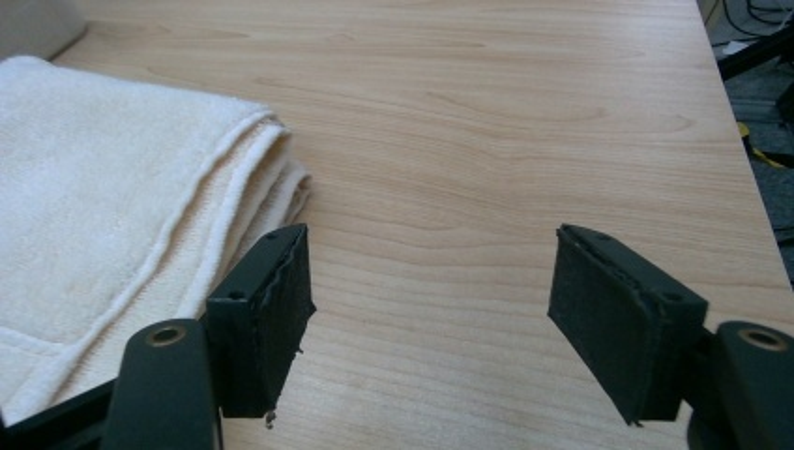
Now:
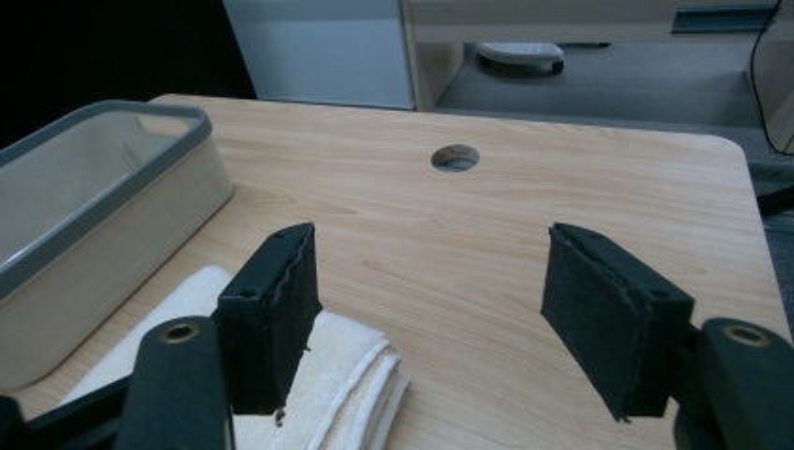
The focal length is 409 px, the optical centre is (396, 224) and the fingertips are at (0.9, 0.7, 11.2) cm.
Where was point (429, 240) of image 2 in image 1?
[337, 53]
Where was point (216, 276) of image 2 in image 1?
[33, 64]
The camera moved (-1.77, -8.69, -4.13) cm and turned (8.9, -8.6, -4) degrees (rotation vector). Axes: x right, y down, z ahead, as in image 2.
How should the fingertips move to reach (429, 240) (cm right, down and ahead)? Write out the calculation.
Match in image 1: (337, 53)
Lens distortion: small
Without the rotation = (337, 53) rotated by (-8.9, 8.6, 4) degrees = (409, 123)
Shift in y = 123 − 240 = -117 px
Pixels from centre = 123 − 224 = -101 px
Depth = (focal length × move down − pixels from centre × move ahead) / shift = (409 × (-8.69) − (-101) × (-4.13)) / (-117) = (-3554.21 − 417.13) / (-117) = -3971.34 / (-117) = 33.9 cm
Right of the camera = (x − centre x) × depth / focal length = (429 − 396) × 33.9 / 409 = 2.7 cm
Down from the camera = (y − centre y) × depth / focal length = (240 − 224) × 33.9 / 409 = 1.3 cm
From the fingertips = (right, down, depth) − fingertips = (2.7, 1.3, 33.9) − (0.9, 0.7, 11.2) = (1.8, 0.6, 22.7) cm
Between the fingers? no
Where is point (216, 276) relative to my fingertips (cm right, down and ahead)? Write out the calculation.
Match in image 1: (33, 64)
Lens distortion: small
Without the rotation = (33, 64) rotated by (-8.9, 8.6, 4) degrees = (152, 127)
Shift in y = 127 − 276 = -149 px
Pixels from centre = 127 − 224 = -97 px
Depth = (focal length × move down − pixels from centre × move ahead) / shift = (409 × (-8.69) − (-97) × (-4.13)) / (-149) = (-3554.21 − 400.61) / (-149) = -3954.82 / (-149) = 26.5 cm
Right of the camera = (x − centre x) × depth / focal length = (216 − 396) × 26.5 / 409 = -11.7 cm
Down from the camera = (y − centre y) × depth / focal length = (276 − 224) × 26.5 / 409 = 3.4 cm
From the fingertips = (right, down, depth) − fingertips = (-11.7, 3.4, 26.5) − (0.9, 0.7, 11.2) = (-12.6, 2.7, 15.3) cm
Between the fingers? no
